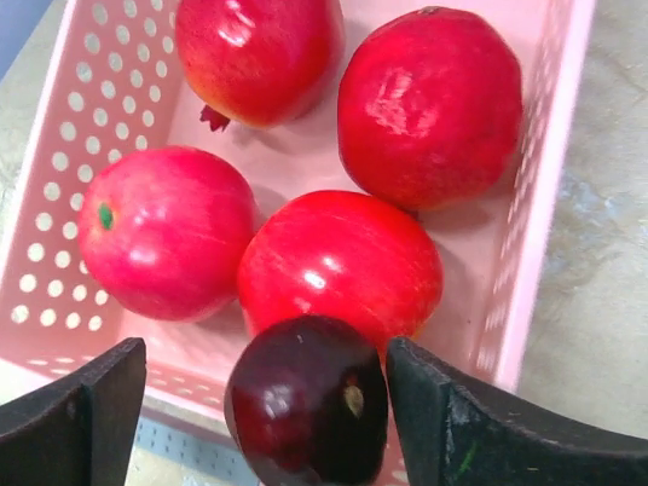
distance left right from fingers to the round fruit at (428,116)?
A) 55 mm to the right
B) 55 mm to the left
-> A)
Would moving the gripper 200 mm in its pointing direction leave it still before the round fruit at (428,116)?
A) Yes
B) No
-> B)
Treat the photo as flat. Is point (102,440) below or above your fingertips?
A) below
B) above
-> A)
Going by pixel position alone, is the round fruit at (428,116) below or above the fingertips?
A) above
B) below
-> A)
